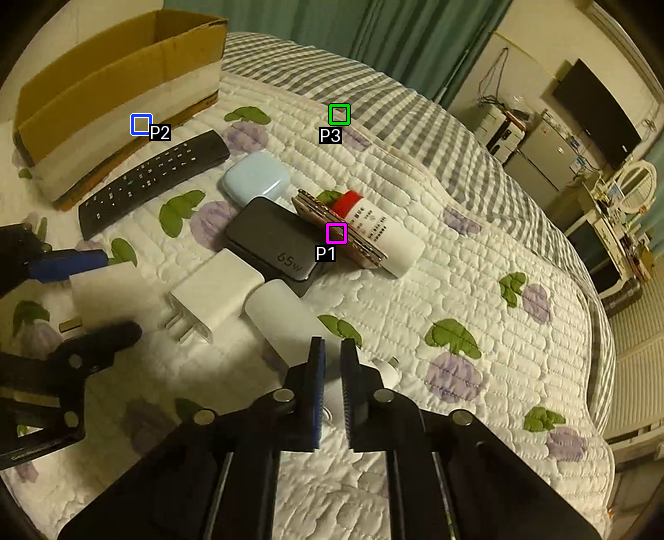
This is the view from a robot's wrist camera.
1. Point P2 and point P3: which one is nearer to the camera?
point P2
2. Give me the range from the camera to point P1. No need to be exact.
16 cm
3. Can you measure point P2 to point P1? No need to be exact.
21 cm
